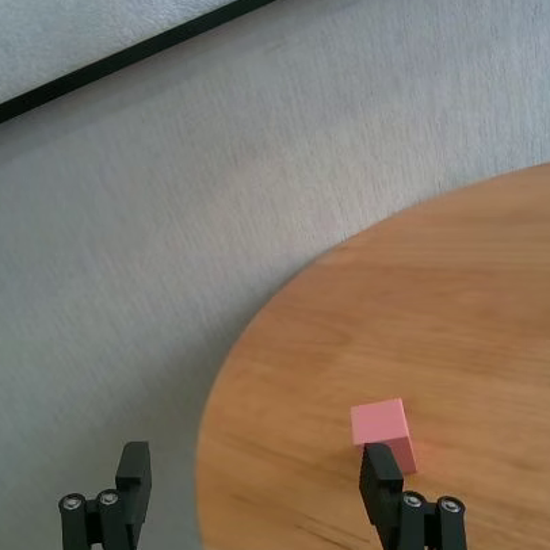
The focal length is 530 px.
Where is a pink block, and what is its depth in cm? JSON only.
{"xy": [378, 423], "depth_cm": 30.2}
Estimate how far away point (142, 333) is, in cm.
53.6
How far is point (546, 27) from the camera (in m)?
0.555
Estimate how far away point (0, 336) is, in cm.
48.7
